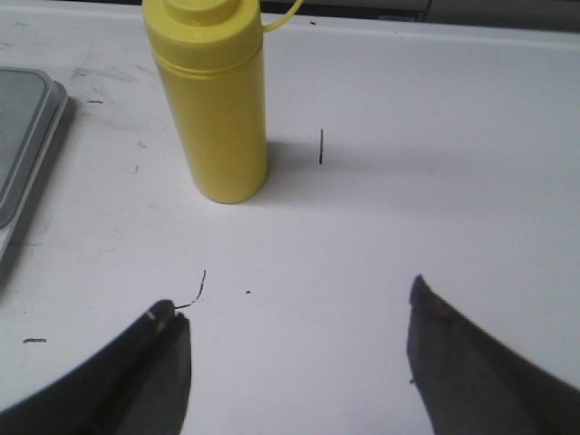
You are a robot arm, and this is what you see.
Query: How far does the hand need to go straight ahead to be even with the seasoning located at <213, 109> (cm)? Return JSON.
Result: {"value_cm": 16.5}
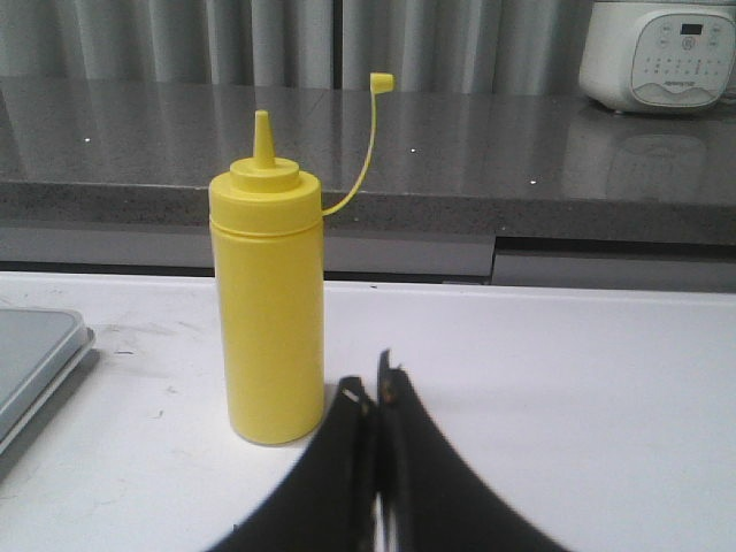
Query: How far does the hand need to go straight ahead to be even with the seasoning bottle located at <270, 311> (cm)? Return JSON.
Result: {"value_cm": 18.6}
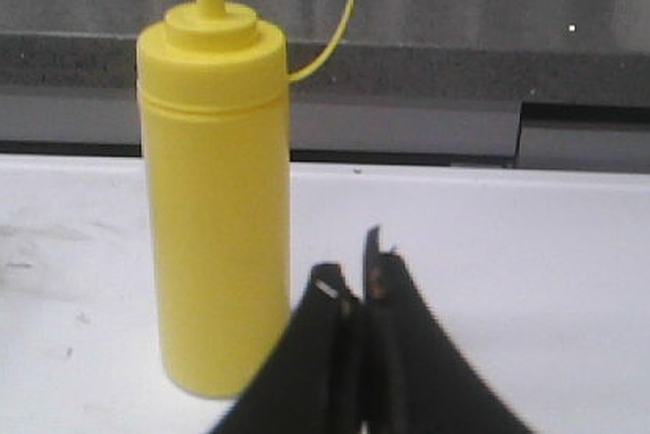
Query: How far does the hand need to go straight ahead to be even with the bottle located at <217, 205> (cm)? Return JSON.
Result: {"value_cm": 18.3}
